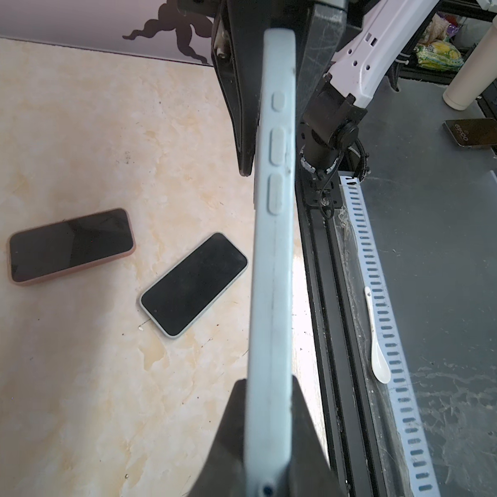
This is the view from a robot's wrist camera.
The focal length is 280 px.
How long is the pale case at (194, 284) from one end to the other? 14.9 cm
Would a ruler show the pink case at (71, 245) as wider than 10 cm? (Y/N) N
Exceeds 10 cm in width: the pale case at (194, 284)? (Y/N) N
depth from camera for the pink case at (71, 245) 38.2 cm
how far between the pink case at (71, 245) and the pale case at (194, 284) 17.5 cm
